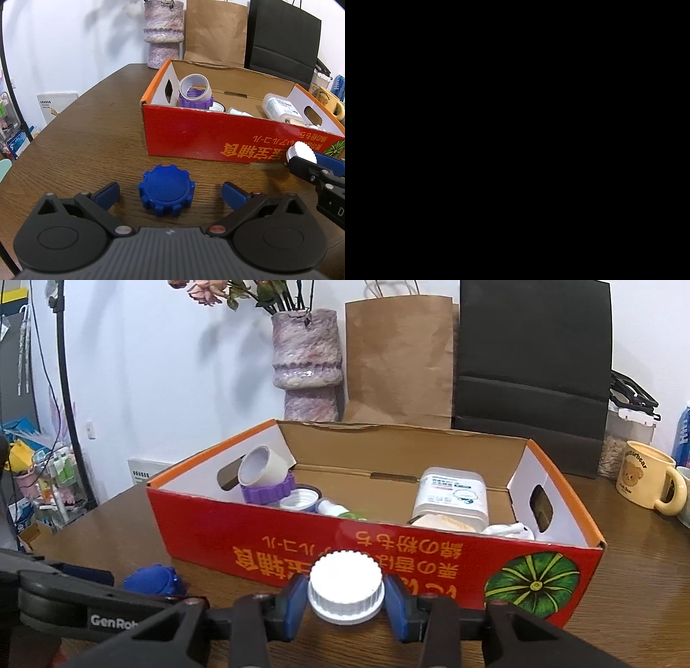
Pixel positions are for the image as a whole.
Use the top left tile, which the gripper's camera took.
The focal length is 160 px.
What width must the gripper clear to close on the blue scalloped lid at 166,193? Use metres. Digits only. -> 0.053
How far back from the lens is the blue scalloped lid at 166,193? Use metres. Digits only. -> 0.141
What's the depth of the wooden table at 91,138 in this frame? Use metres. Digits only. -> 0.225
